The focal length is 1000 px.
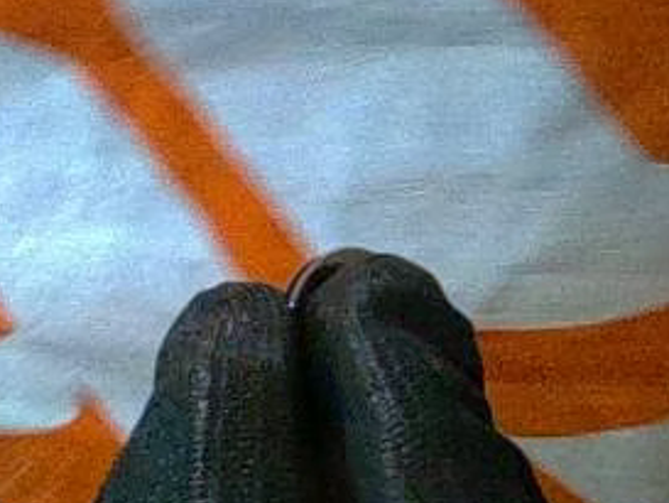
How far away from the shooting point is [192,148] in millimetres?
215

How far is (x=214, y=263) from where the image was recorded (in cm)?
22.9

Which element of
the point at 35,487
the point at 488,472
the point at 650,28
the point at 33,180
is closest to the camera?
the point at 488,472

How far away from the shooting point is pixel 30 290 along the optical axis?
0.25 m

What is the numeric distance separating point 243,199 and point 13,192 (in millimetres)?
63

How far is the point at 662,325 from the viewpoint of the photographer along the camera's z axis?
0.725 ft

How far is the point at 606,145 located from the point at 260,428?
0.14 metres

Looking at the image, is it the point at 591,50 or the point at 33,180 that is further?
the point at 33,180

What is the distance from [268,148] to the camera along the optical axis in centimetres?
21.0

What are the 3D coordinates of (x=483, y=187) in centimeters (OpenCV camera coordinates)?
(2.9, -1.3, 20.4)

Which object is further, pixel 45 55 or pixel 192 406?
pixel 45 55

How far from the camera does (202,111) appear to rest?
0.686 feet

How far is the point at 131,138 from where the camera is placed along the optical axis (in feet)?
0.72

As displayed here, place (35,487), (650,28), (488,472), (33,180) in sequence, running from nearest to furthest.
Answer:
(488,472) < (650,28) < (33,180) < (35,487)

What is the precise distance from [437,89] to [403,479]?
0.449ft

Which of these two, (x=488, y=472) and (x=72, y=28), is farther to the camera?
(x=72, y=28)

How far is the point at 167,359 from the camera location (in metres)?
0.08

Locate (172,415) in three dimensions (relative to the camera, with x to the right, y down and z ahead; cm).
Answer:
(-1.2, 1.2, 7.1)

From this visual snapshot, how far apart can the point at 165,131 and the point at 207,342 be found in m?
0.14

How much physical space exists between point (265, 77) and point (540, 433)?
10.7 centimetres

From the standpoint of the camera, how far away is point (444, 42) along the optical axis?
18.9 cm

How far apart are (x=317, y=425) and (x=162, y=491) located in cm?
1.6

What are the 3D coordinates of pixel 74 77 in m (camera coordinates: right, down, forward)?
(-0.058, -0.039, 0.215)
